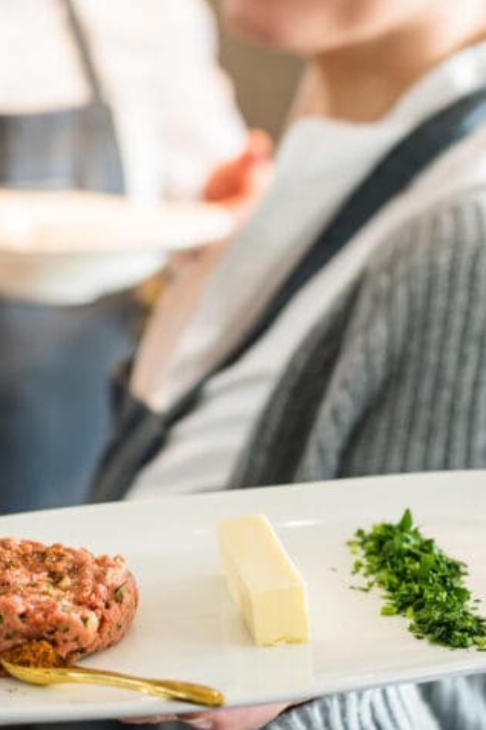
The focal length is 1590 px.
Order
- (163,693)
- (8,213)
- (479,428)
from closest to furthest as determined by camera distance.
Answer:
(163,693) → (479,428) → (8,213)

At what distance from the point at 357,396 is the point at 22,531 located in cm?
29

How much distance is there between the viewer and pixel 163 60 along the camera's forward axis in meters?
2.34

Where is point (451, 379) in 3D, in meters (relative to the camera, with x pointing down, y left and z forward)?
(0.01, -0.12, 0.93)

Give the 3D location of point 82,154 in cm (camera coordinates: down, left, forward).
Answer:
(-29, 22, 218)

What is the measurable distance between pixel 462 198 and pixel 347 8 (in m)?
0.20

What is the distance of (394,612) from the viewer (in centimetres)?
70

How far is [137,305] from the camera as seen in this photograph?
224 cm

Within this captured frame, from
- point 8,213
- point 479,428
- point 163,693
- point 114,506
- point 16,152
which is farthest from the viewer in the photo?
point 16,152

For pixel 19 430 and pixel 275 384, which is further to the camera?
pixel 19 430

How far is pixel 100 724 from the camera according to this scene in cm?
128

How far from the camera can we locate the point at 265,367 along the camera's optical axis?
1.10 meters

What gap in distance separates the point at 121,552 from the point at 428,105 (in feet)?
1.61

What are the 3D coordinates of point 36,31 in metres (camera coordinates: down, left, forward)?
(-0.47, 0.29, 2.23)

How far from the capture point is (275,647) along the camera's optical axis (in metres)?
0.67

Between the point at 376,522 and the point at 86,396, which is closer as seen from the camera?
the point at 376,522

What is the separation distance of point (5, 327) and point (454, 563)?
1467mm

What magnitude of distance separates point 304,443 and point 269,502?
244mm

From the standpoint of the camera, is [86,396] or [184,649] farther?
[86,396]

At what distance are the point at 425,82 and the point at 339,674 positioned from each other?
0.59 metres

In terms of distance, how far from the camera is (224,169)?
1.70m

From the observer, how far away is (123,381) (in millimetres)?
1332

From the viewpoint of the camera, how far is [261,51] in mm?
3024
